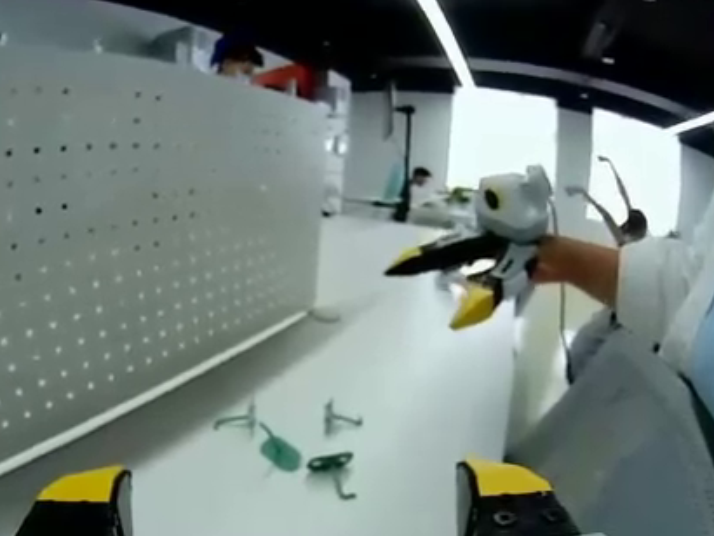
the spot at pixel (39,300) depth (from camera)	22 cm
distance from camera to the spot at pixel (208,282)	42 cm
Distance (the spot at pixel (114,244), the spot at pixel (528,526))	36 cm
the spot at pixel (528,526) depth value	7 cm
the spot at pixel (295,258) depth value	60 cm
